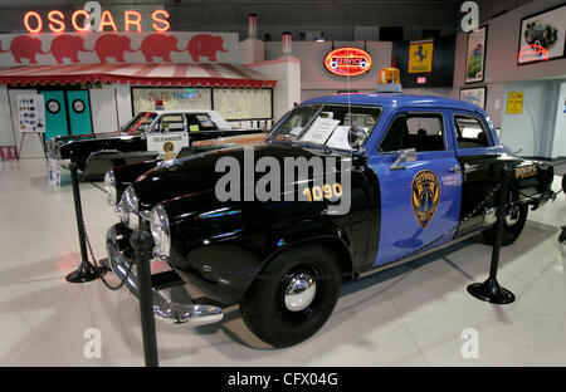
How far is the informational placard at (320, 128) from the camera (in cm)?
351.8
